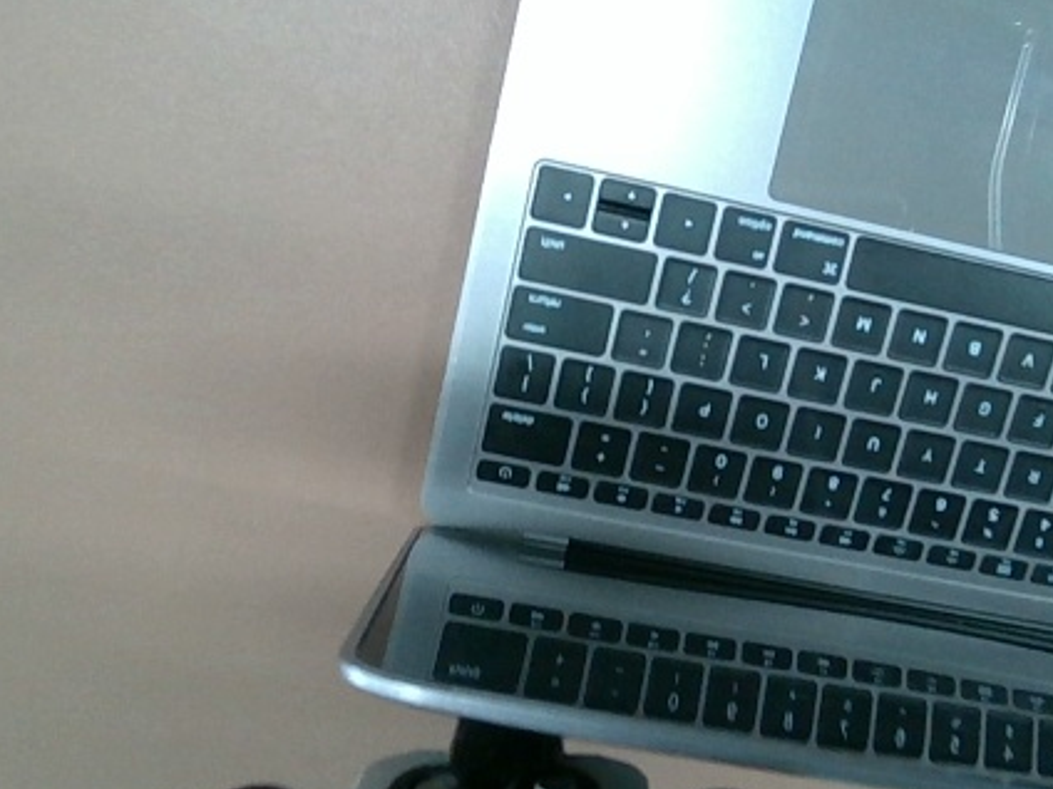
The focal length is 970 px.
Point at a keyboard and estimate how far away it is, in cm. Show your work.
Pixel: (721, 365)
Opposite edges: (876, 558), (942, 255)
Span in the image = √((942 − 876)² + (558 − 255)²) = 310 px
Real span ≈ 10.0 cm
Distance from the camera = focal length × real span ÷ span in the image = 970 × 10.0 ÷ 310 = 31.3 cm
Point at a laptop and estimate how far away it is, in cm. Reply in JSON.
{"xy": [902, 410], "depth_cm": 30.6}
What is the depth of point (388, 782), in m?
0.13
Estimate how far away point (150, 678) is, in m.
0.31
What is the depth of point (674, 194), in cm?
28.8
